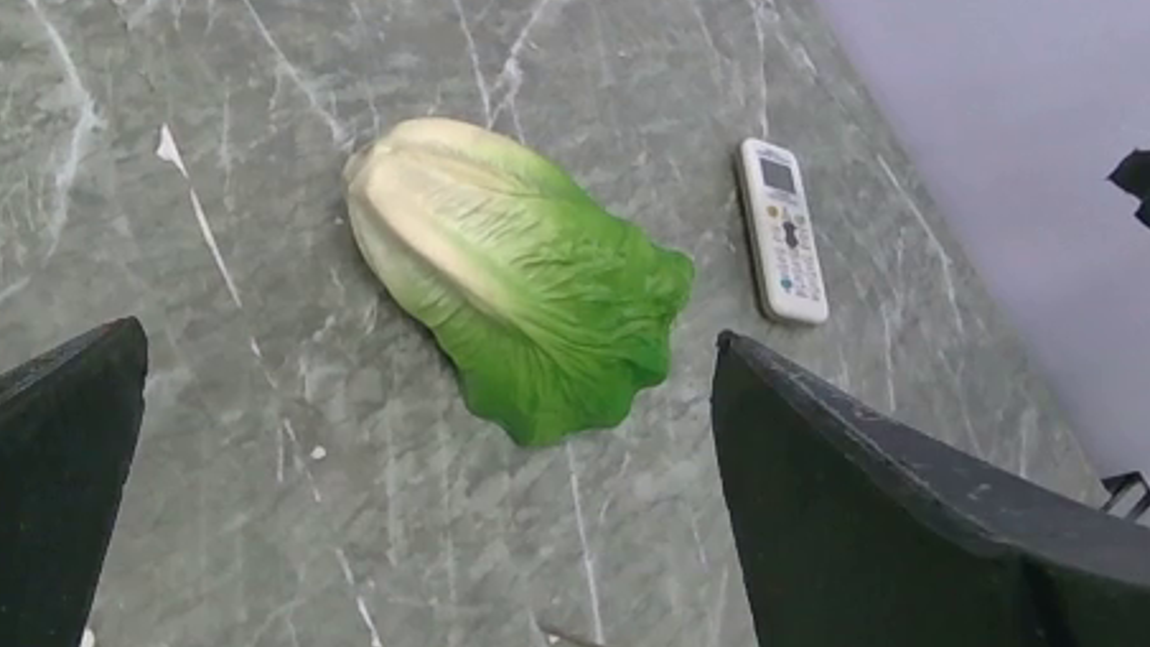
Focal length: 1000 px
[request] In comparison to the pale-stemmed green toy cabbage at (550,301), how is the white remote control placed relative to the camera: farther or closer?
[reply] Farther
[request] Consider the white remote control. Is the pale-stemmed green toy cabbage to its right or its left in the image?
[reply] Left
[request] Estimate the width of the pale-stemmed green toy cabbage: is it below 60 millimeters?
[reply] No
